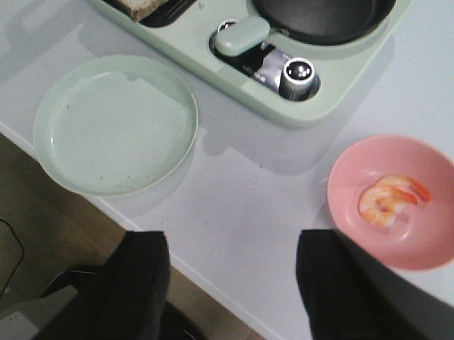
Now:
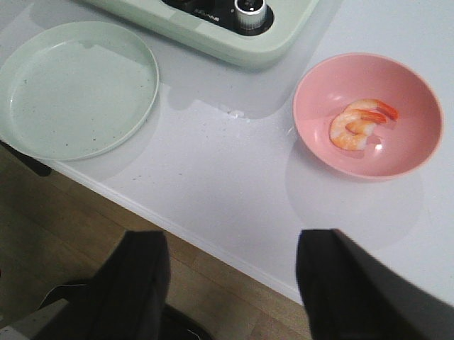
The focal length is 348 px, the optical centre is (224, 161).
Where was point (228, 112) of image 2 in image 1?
[260, 166]
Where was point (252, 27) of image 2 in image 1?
[297, 93]
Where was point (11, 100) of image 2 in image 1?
[54, 125]
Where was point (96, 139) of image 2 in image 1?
[130, 176]
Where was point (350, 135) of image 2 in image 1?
[379, 211]
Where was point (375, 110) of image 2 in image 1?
[408, 188]
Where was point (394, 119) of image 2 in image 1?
[425, 201]
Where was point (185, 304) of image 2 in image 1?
[185, 305]
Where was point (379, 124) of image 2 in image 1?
[409, 203]
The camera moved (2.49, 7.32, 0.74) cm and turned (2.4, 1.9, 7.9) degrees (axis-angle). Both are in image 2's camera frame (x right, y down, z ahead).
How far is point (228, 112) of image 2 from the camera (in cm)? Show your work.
Match in image 1: (260, 166)
Lens distortion: small
Without the rotation = (260, 166) rotated by (-2.4, -1.9, -7.9) degrees = (250, 176)
Shift in y = 176 − 112 = 64 px
Pixels from centre = 176 − 161 = 15 px
Depth = (focal length × move down − pixels from centre × move ahead) ÷ shift = (348 × 7.32 − 15 × 0.74) ÷ 64 = (2547.36 − 11.1) ÷ 64 = 2536.26 ÷ 64 = 39.6 cm
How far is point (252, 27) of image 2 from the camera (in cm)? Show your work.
Match in image 1: (297, 93)
Lens distortion: small
Without the rotation = (297, 93) rotated by (-2.4, -1.9, -7.9) degrees = (276, 100)
Shift in y = 100 − 27 = 73 px
Pixels from centre = 100 − 161 = -61 px
Depth = (focal length × move down − pixels from centre × move ahead) ÷ shift = (348 × 7.32 − (-61) × 0.74) ÷ 73 = (2547.36 − (-45.14)) ÷ 73 = 2592.5 ÷ 73 = 35.5 cm
